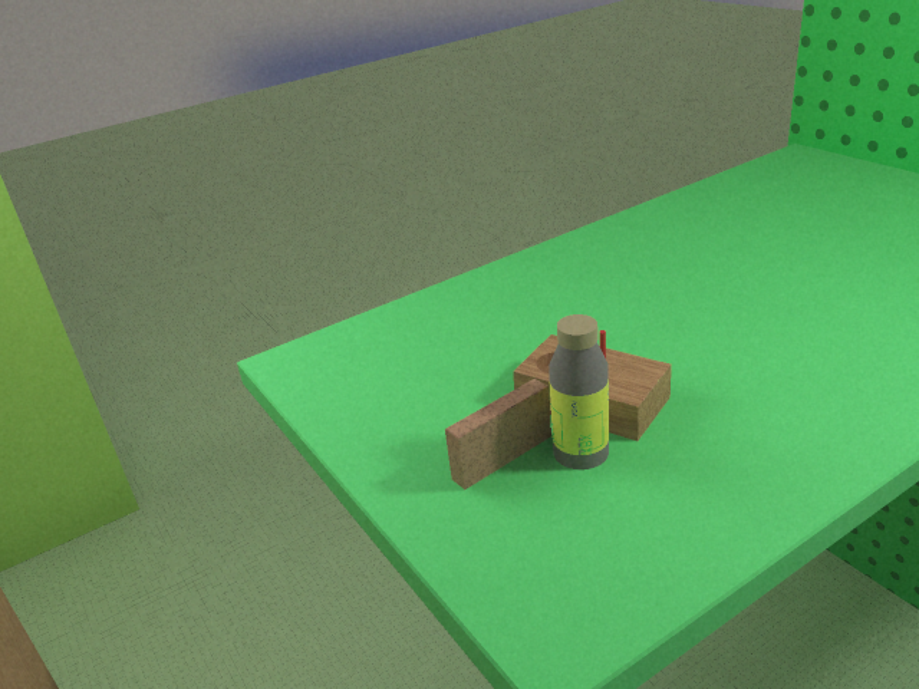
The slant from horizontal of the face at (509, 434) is 90 deg.
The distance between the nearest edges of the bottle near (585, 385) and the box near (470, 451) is 0.3 inches.
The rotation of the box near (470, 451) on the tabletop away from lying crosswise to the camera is 38 deg.
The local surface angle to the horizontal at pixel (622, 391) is 0 deg.
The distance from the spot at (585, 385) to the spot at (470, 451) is 4.0 inches.
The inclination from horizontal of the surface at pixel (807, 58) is 90 deg.
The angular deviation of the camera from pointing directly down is 58 deg.
